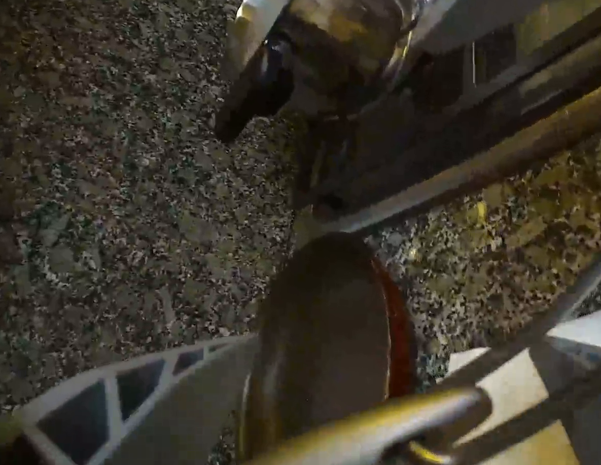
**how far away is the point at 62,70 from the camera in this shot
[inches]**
about 18.9 inches

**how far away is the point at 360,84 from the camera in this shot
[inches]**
about 14.2 inches

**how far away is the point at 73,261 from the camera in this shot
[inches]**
about 17.5 inches

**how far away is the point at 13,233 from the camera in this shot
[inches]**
about 16.8 inches

